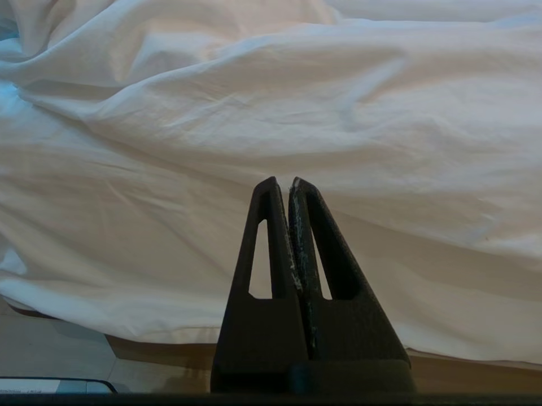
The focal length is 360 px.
Q1. Tell me which of the surface at (72, 370) and the surface at (208, 234) sits nearer to the lens.
A. the surface at (208, 234)
B. the surface at (72, 370)
A1. A

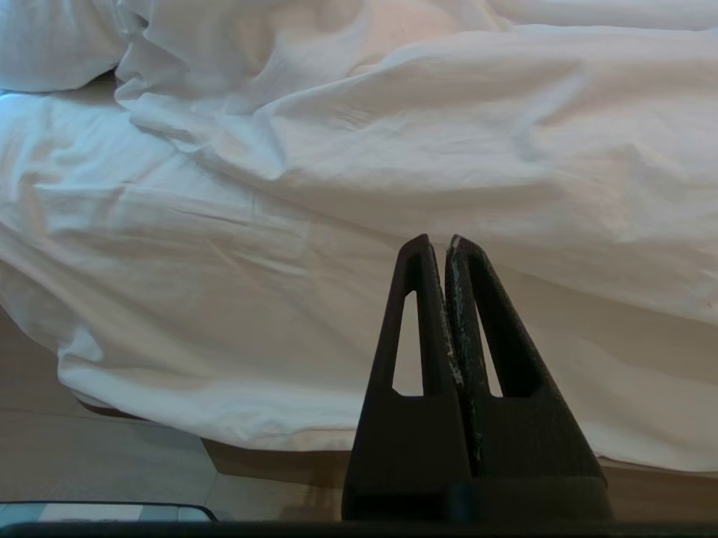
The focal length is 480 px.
Q2. Tell me which of the surface at (626, 347) and the surface at (291, 427) sits nearer to the lens.
A. the surface at (291, 427)
B. the surface at (626, 347)
A2. B

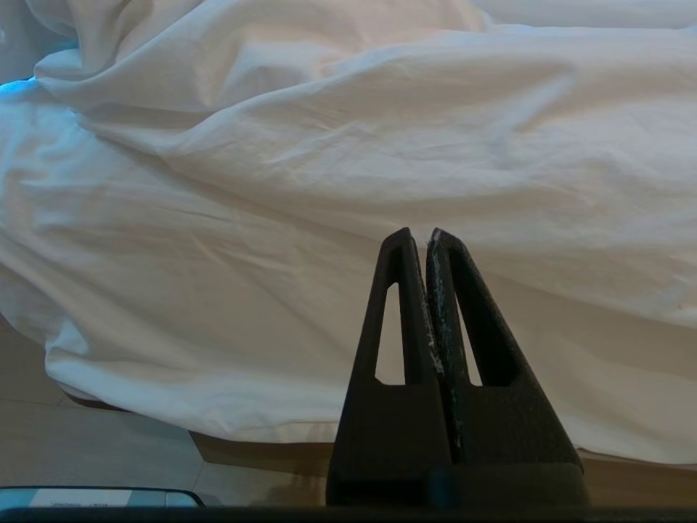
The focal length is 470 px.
Q3. Tell me which of the surface at (467, 142) and the surface at (54, 303) sits nearer to the lens.
A. the surface at (467, 142)
B. the surface at (54, 303)
A3. A

